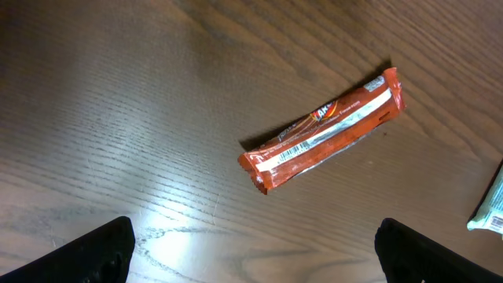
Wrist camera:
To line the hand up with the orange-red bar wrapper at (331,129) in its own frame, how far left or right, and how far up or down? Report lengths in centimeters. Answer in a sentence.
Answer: It's 7.5cm to the right and 2.4cm down in the gripper's frame.
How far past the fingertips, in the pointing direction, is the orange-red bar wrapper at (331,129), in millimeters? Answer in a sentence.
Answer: Along the tool axis, the orange-red bar wrapper at (331,129) sits beyond the tool tip by 154mm.
